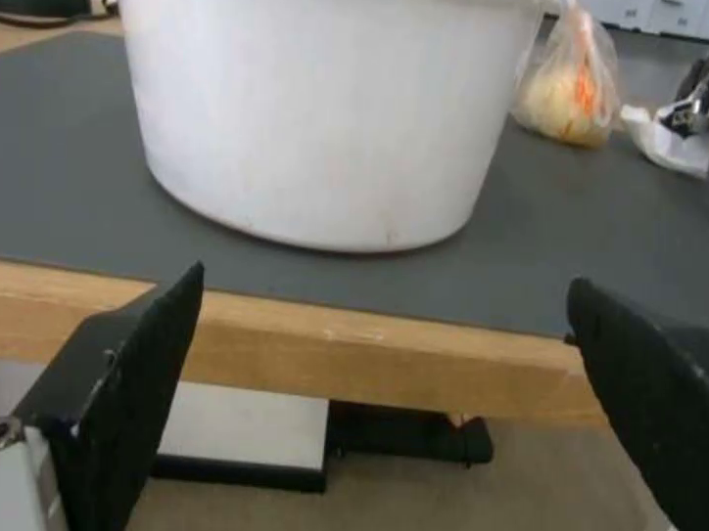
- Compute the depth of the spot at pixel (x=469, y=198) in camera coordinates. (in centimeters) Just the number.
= 23.9
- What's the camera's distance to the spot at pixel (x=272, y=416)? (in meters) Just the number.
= 1.080
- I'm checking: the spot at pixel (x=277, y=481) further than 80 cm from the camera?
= yes
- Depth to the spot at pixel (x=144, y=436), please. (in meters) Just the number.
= 0.096
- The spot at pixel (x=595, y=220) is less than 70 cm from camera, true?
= yes
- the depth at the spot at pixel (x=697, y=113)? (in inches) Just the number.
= 17.0
